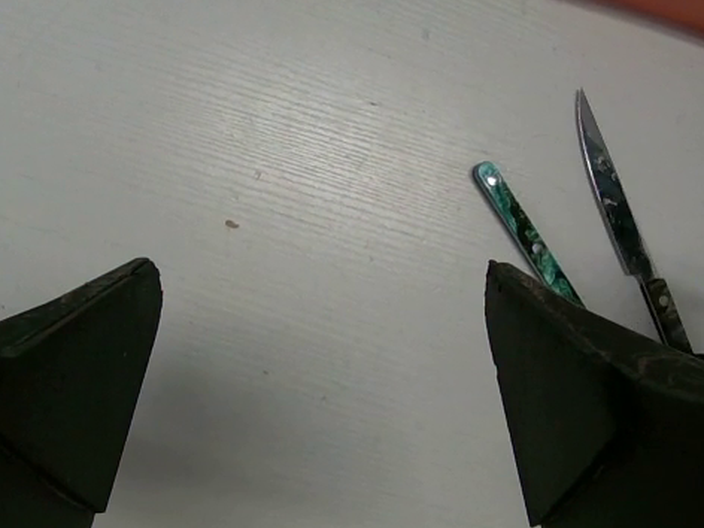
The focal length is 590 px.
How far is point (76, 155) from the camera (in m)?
0.298
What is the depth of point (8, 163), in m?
0.292
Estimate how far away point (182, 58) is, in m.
0.310
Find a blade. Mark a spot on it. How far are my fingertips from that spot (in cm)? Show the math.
Where the fingertips would meet: at (319, 274), depth ≈ 14.9 cm
Blade: at (609, 191), depth ≈ 34.4 cm
Forward = object depth − fingertip depth = 34.4 − 14.9 = 19.5 cm
Right of the fingertips ≈ 16.4 cm
Down from the fingertips ≈ -2.7 cm
Straight-line distance = √(forward² + right² + down²) = √(19.5² + 16.4² + (-2.7)²) = 25.6 cm
